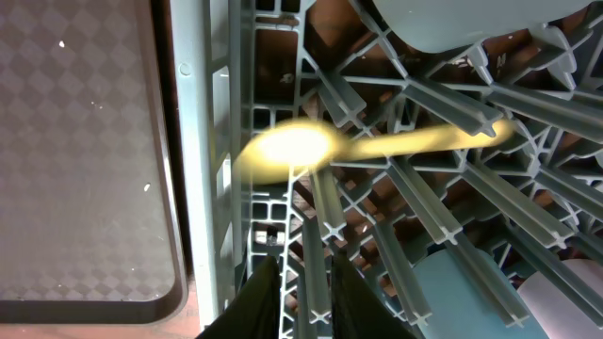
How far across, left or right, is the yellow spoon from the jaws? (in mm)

right 3

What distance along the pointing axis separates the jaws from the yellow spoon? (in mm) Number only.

86

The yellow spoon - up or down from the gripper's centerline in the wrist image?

up

